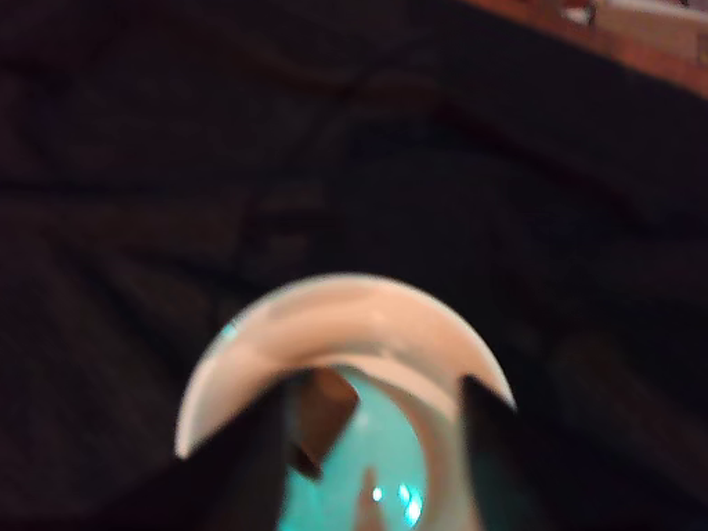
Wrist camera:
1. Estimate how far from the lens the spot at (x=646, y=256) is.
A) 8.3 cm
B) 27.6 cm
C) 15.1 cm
B) 27.6 cm
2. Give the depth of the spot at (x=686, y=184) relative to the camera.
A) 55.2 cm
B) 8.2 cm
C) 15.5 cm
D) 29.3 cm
D) 29.3 cm
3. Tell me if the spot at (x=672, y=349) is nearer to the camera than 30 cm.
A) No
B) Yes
B) Yes
